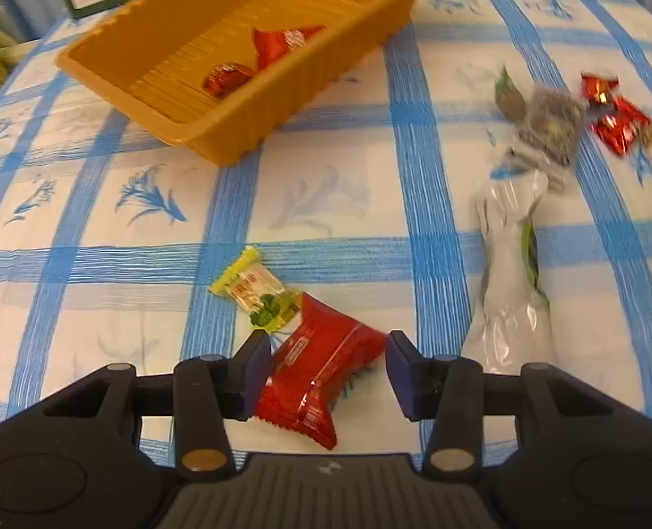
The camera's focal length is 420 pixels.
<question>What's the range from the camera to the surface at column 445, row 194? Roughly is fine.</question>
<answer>0.24 metres</answer>
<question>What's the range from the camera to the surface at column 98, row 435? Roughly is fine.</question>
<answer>0.06 metres</answer>
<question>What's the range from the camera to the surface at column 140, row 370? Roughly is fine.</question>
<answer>0.20 metres</answer>
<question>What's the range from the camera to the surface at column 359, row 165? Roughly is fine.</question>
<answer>0.25 metres</answer>
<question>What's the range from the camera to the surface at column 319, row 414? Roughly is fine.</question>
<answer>0.16 metres</answer>
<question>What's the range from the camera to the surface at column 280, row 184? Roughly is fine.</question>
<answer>0.25 metres</answer>
